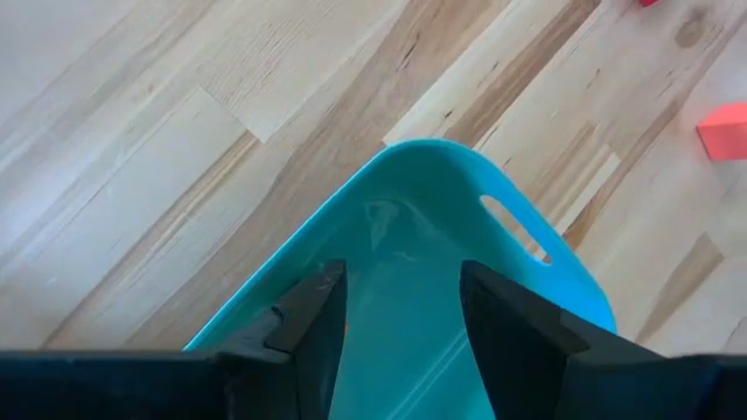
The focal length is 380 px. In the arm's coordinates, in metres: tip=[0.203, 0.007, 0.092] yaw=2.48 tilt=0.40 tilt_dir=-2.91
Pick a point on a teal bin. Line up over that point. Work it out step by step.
Teal bin: at (405, 222)
Spot straight below the gripper: (346, 241)
Gap right in the picture ≈ 0.034 m
Gap up in the picture ≈ 0.010 m
Picture right, in the arm's axes = (cos(yaw), sin(yaw)) = (cos(2.48), sin(2.48)) = (-0.789, 0.614)
Picture up, in the arm's axes = (-sin(yaw), cos(yaw)) = (-0.614, -0.789)
Move = gap right * picture right + gap up * picture up = 0.034 * (-0.789, 0.614) + 0.010 * (-0.614, -0.789) = (-0.033, 0.013) m
Target = tip + move = (0.203, 0.007) + (-0.033, 0.013) = (0.170, 0.020) m
Distance to move = sqrt((-0.033)^2 + 0.013^2) = 0.035 m
Lined up already (within 0.02 m)? 0.035 >= 0.02, so no
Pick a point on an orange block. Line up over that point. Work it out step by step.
Orange block: at (721, 128)
Spot straight below the gripper: (346, 241)
Gap right in the picture ≈ 0.262 m
Gap up in the picture ≈ 0.071 m
Picture right, in the arm's axes = (cos(yaw), sin(yaw)) = (cos(2.48), sin(2.48)) = (-0.789, 0.614)
Picture up, in the arm's axes = (-sin(yaw), cos(yaw)) = (-0.614, -0.789)
Move = gap right * picture right + gap up * picture up = 0.262 * (-0.789, 0.614) + 0.071 * (-0.614, -0.789) = (-0.250, 0.105) m
Target = tip + move = (0.203, 0.007) + (-0.250, 0.105) = (-0.047, 0.112) m
Distance to move = sqrt((-0.250)^2 + 0.105^2) = 0.271 m
Lined up already (within 0.02 m)? 0.271 >= 0.02, so no
